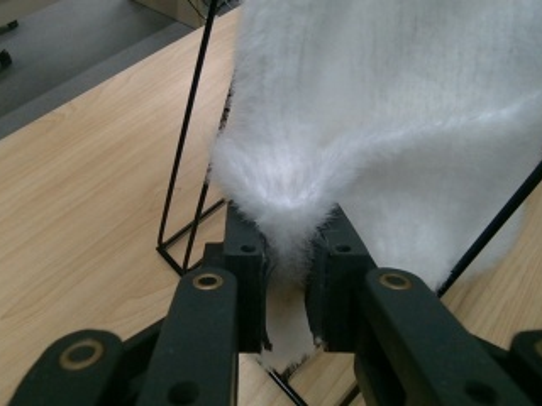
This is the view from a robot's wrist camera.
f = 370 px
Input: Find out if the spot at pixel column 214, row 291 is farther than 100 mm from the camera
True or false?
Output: false
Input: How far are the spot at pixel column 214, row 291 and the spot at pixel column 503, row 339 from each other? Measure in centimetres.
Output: 23 cm
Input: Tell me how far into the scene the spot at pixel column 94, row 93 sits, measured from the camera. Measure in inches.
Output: 15 in
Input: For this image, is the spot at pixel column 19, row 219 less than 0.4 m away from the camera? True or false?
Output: true
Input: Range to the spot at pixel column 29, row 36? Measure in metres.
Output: 1.57 m
